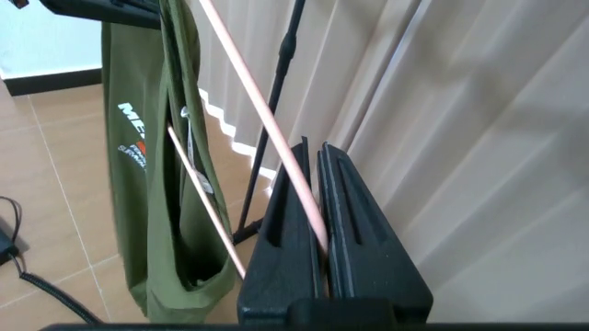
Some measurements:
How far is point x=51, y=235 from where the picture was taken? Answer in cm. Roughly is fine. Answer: Approx. 108 cm.
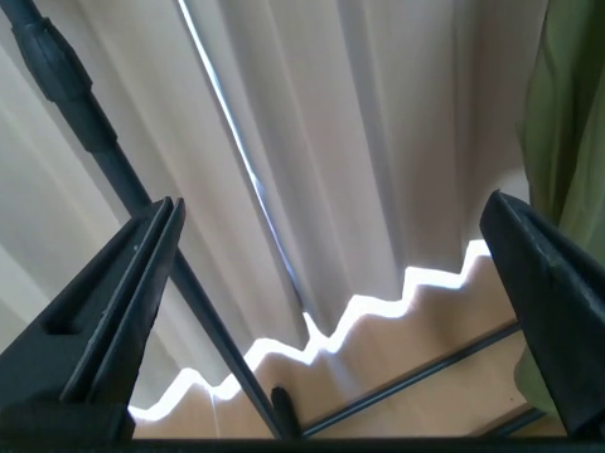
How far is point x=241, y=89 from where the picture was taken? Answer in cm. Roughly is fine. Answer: Approx. 55 cm.
